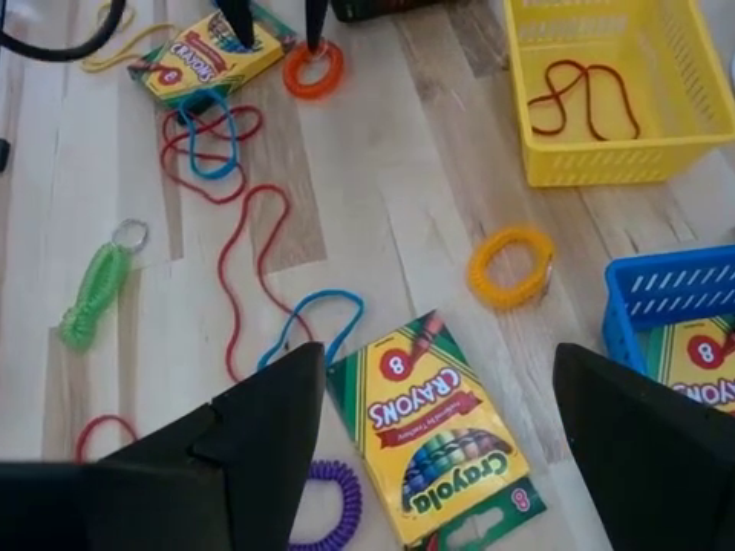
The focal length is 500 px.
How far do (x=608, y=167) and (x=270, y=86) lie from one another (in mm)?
248

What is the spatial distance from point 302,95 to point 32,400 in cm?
26.3

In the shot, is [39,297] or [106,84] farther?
[106,84]

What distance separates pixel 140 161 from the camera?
36.4 centimetres

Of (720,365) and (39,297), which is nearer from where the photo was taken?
(720,365)

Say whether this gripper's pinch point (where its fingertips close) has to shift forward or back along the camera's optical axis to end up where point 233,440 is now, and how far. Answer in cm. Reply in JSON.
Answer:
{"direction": "back", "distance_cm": 4.4}

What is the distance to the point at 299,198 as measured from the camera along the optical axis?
13.18 inches

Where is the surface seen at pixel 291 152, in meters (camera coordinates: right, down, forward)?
(-0.053, -0.086, 0.352)

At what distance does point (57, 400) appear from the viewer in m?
0.295

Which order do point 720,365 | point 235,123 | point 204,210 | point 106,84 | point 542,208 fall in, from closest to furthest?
1. point 720,365
2. point 542,208
3. point 204,210
4. point 235,123
5. point 106,84

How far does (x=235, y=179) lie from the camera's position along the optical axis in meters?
0.347

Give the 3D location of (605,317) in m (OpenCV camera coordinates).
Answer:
(0.125, 0.022, 0.255)

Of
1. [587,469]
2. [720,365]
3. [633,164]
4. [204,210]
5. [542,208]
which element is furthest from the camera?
[204,210]

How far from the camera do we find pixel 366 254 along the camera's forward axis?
0.311 meters

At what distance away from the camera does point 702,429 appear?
2.51 inches

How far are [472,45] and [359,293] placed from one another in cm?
21.8

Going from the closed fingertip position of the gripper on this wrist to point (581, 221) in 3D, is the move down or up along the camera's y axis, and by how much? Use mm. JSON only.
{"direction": "up", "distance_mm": 53}

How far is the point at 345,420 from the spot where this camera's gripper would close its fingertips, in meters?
0.167

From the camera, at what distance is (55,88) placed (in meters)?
0.407

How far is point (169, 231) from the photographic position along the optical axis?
33.6 cm

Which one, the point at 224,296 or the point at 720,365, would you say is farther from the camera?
the point at 224,296

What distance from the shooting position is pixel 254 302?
0.306 meters

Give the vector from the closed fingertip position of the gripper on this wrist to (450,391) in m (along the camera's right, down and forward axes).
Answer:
(0.028, 0.042, 0.150)

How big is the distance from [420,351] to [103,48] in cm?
37.0

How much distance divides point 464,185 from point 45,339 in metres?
0.279

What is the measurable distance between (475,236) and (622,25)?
198 millimetres

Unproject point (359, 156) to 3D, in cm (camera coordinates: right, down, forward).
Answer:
(-0.5, -8.2, 34.3)
